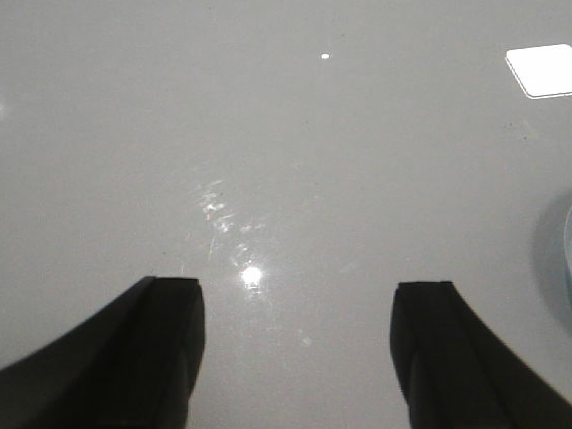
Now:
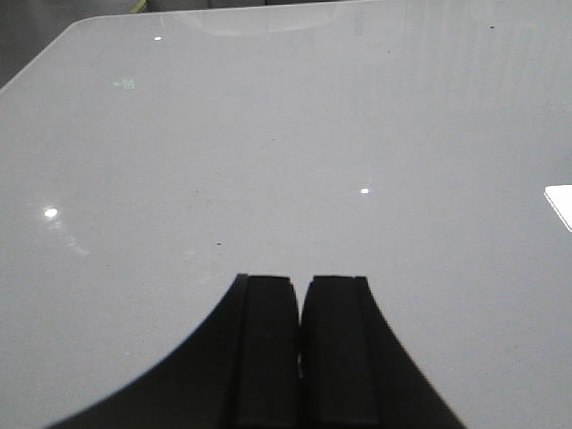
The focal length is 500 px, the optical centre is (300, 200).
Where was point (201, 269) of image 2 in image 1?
hidden
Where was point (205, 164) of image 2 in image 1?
[152, 238]
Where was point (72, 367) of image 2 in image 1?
out of view
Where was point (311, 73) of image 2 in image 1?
[258, 75]
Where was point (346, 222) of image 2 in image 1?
[305, 325]
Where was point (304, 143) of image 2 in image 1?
[257, 199]
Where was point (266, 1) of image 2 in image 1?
out of view
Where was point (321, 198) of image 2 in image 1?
[278, 288]
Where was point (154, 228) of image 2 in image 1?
hidden
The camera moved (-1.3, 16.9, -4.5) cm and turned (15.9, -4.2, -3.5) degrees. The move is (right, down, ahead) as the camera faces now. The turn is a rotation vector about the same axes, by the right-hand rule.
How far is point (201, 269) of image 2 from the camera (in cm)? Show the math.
Match in image 1: hidden, so can't triangulate
Depth by eye ≈ 33.4 cm
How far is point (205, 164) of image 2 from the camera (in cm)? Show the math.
Match in image 1: (152, 238)
Lens distortion: small
Without the rotation = (152, 238) rotated by (-15.9, 4.2, 3.5) degrees = (177, 373)
Parallax in y = 373 - 164 = 209 px
Pixels from centre = 373 - 200 = 173 px
Depth = (focal length × move down - pixels from centre × move ahead) / parallax = (500 × 16.9 - 173 × (-4.5)) / 209 = (8450 - (-778.5)) / 209 = 9228.5 / 209 = 44.2 cm
